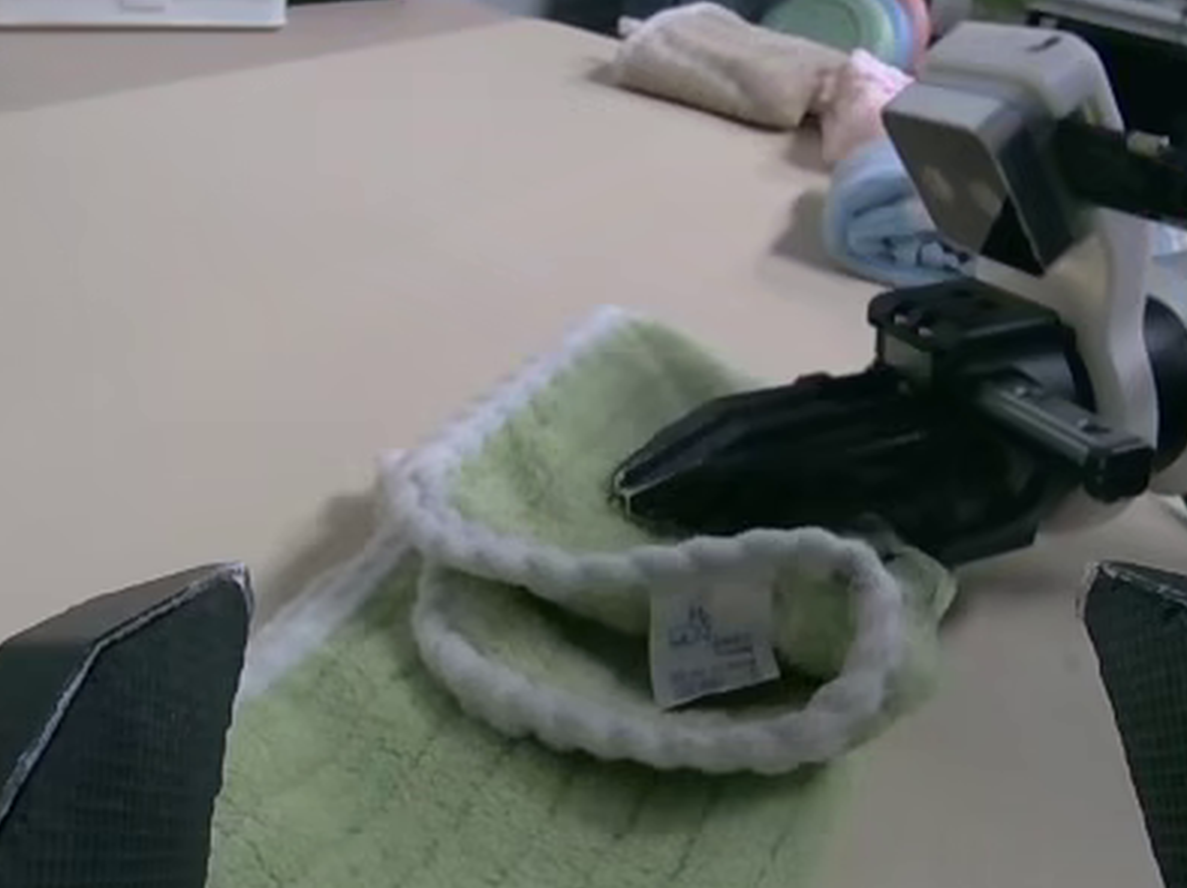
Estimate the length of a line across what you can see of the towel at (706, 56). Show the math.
True span: about 13.1 cm
Opposite edges: (622, 31), (821, 91)
Span in pixels = sqrt((821 - 622)^2 + (91 - 31)^2) = 208 px
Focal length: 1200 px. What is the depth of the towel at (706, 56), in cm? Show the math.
Depth = focal length * true span / span in pixels = 1200 * 13.1 / 208 = 75.6 cm
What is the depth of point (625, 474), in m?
0.267
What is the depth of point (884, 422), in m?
0.260
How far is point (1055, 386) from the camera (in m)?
0.257
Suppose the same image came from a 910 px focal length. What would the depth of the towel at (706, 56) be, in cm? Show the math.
Depth = focal length * true span / span in pixels = 910 * 13.1 / 208 = 57.3 cm
